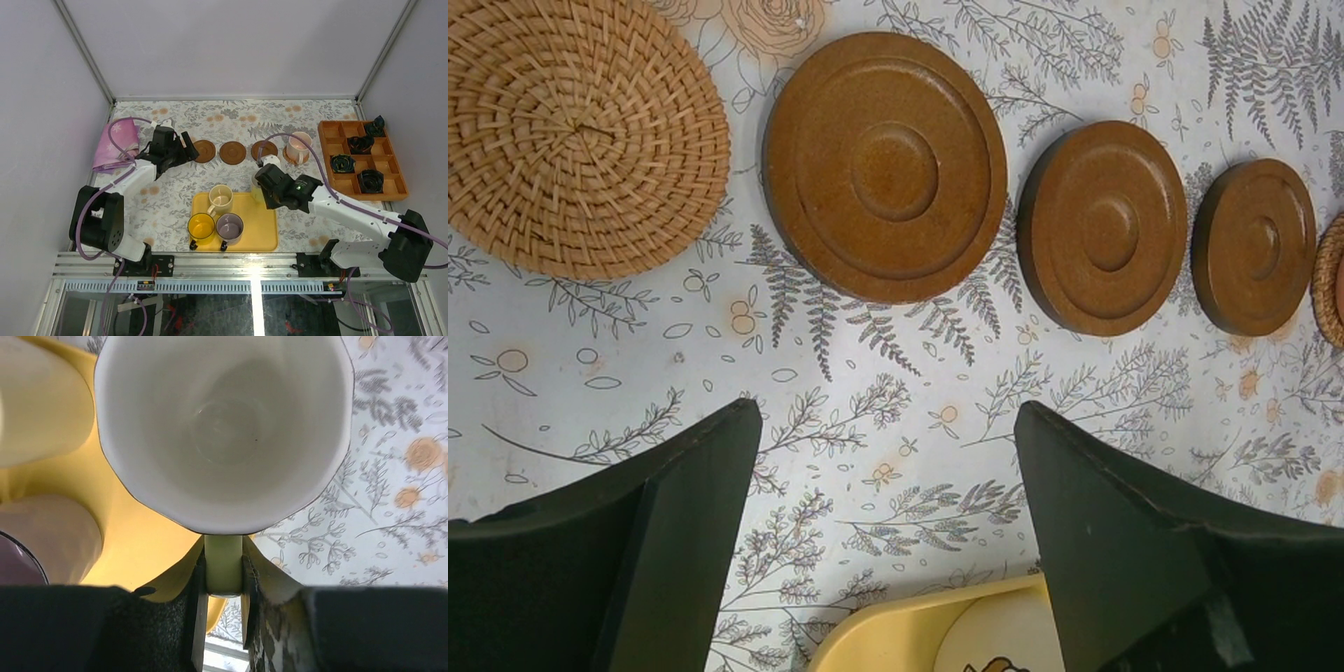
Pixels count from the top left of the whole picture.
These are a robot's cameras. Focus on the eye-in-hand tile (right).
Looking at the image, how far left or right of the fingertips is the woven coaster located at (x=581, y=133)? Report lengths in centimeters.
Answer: 10.2 left
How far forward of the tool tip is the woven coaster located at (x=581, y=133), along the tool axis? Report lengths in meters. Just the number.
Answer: 0.087
